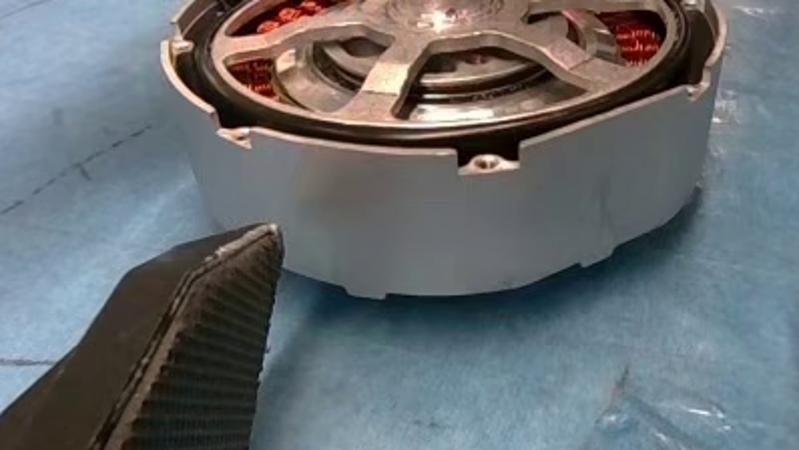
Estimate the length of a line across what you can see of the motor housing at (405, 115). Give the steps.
Physical size: about 8.0 cm
Endpoints: (189, 138), (718, 84)
Size in the image = sqrt((718 - 189)^2 + (138 - 84)^2) = 532 px
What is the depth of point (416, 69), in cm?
12.1
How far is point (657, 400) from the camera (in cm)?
11.0
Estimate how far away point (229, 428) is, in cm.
8.6
